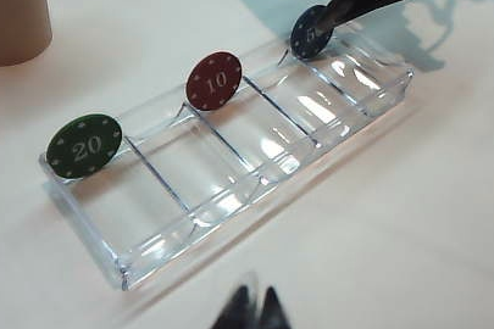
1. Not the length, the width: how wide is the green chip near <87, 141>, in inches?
About 1.4 inches.
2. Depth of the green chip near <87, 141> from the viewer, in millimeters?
274 millimeters from the camera.
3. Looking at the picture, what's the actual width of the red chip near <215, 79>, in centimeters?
I'd say 3.7 centimeters.
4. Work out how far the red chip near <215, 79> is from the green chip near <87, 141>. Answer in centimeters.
Approximately 7.7 centimeters.
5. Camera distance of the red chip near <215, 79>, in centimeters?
The camera is 31.6 centimeters from the red chip near <215, 79>.
